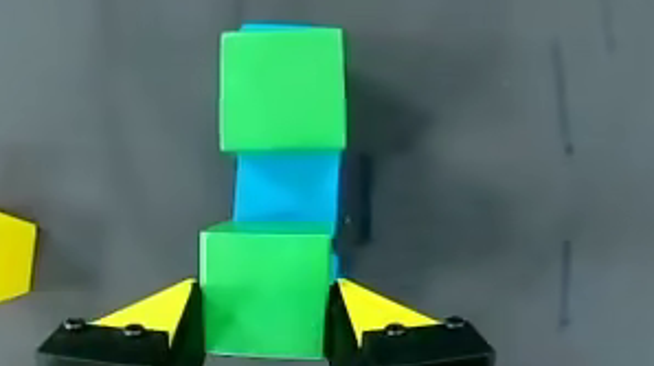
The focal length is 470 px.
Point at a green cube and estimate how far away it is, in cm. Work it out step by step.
Pixel: (284, 73)
Edges: (220, 90), (345, 90)
Apparent size = 345 - 220 = 125 px
Actual size: about 3.0 cm
Distance = focal length * actual size / apparent size = 470 * 3.0 / 125 = 11.3 cm
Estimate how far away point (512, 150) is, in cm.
16.0
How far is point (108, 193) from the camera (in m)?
0.168
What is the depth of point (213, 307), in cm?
9.8
